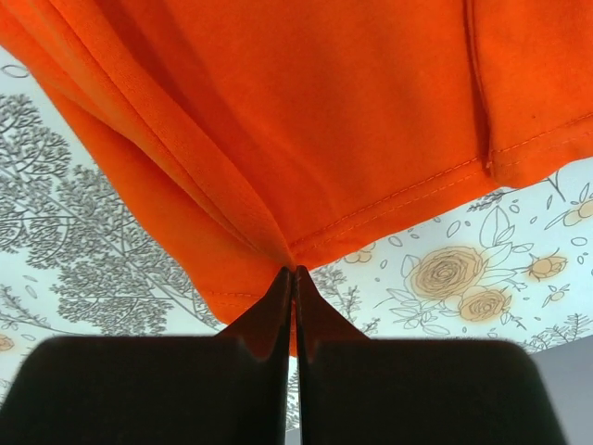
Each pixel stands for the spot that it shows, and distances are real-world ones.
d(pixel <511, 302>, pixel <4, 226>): 260 mm
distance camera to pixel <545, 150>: 142 mm
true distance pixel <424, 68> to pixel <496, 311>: 156 mm
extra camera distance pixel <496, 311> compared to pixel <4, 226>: 62 mm
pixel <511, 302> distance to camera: 210 mm
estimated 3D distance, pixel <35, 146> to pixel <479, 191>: 177 mm
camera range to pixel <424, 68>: 126 mm
